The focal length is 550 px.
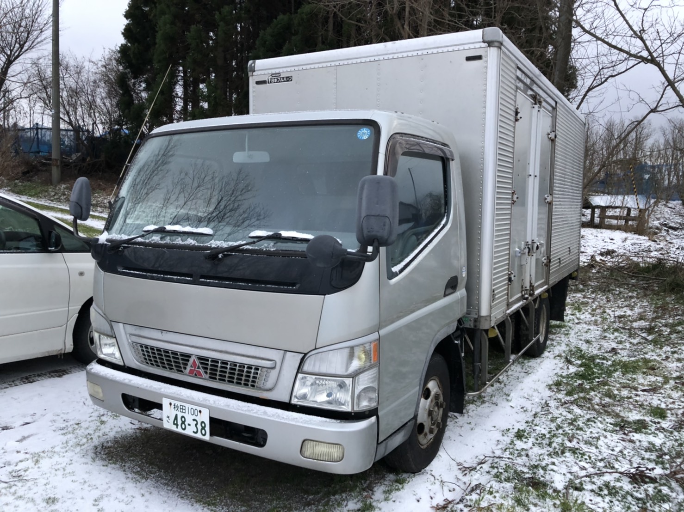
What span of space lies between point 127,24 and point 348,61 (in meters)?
18.8

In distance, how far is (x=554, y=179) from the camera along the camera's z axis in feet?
20.7

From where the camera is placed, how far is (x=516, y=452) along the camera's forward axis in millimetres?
4137

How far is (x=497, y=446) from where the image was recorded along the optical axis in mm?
4215

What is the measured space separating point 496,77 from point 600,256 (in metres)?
12.1

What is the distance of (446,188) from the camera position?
12.5 feet

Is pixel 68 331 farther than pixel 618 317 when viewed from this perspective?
No

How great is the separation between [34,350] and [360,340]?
3570 millimetres

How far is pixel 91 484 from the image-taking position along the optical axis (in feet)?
11.3

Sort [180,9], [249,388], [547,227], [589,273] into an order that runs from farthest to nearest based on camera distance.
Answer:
[180,9]
[589,273]
[547,227]
[249,388]

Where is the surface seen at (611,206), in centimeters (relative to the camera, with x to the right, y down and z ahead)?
(1014, -185, 2083)

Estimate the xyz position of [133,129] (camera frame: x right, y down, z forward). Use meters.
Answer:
(-7.36, -4.47, 19.55)

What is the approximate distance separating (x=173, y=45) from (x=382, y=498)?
17182 mm

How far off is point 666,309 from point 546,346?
123 inches

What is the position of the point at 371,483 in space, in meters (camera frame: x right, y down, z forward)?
(0.19, 1.47, 3.59)

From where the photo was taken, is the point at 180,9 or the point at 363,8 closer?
the point at 363,8

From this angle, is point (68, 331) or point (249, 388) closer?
point (249, 388)

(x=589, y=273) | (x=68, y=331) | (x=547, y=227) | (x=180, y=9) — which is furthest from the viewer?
(x=180, y=9)

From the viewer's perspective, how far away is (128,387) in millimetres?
3248

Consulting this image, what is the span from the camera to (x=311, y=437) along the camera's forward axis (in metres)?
2.75

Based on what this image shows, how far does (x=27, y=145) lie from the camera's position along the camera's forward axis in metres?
22.8

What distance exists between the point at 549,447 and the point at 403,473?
51.7 inches

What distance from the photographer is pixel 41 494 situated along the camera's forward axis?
3.33 metres
